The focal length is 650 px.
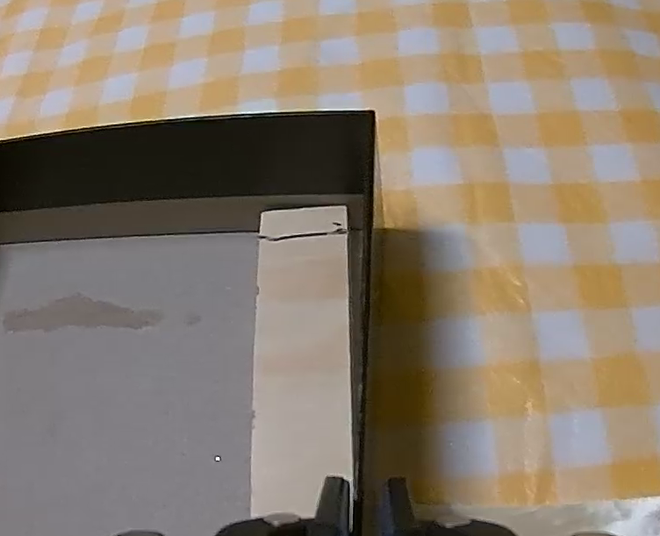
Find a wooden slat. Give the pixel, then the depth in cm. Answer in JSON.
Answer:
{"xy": [304, 353], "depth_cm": 22.1}

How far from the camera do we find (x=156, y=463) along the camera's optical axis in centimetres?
22.6

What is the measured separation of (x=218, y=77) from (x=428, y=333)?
174mm

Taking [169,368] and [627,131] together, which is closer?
[169,368]

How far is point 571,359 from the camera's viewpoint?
226mm

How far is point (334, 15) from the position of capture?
13.05 inches

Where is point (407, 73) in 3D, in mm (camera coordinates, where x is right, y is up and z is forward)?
(36, 94, 303)

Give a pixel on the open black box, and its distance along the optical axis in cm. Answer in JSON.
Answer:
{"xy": [137, 160], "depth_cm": 23.3}

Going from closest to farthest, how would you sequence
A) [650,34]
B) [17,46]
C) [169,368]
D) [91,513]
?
[91,513], [169,368], [650,34], [17,46]

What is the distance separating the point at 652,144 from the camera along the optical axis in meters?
0.269

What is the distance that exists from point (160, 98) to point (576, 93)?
0.673 feet

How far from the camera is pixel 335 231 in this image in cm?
24.2

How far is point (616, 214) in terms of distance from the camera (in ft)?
0.833

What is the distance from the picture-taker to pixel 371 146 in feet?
0.676

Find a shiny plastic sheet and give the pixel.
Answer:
(620, 520)

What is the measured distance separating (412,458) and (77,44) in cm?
30.6

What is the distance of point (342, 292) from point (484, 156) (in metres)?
0.095

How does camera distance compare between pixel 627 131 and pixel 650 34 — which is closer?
pixel 627 131

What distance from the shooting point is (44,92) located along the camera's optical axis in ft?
1.125

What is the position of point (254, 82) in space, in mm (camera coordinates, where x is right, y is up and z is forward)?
(-38, 93, 316)
